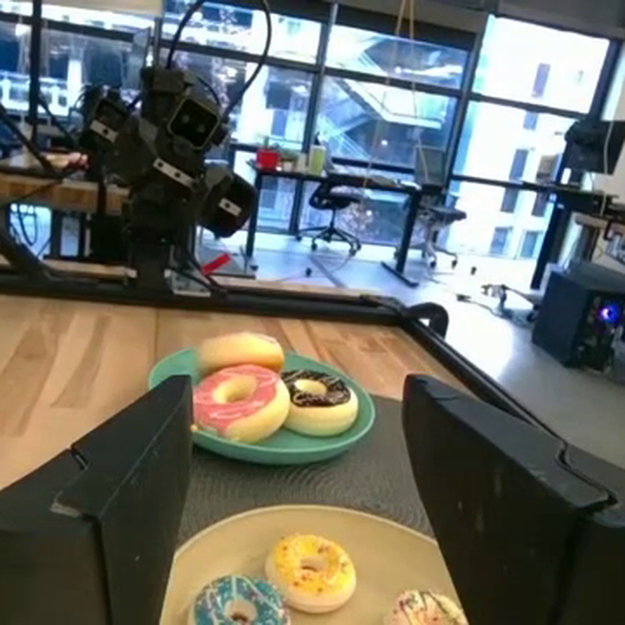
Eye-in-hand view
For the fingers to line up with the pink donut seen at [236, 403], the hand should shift 1.1 in to the left.
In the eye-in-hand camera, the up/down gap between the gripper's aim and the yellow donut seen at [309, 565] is 7.3 in down.
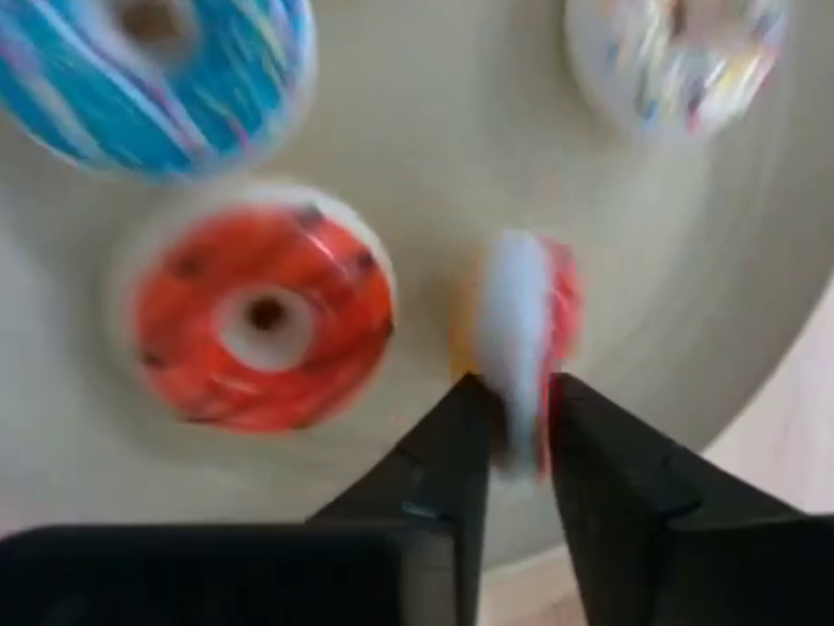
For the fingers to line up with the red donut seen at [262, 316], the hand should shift 1.9 in to the left.
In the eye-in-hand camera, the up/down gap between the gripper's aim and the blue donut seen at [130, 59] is 2.4 in up.
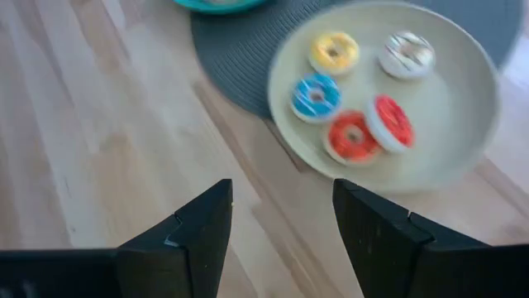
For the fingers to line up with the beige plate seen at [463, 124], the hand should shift 6.6 in to the right.
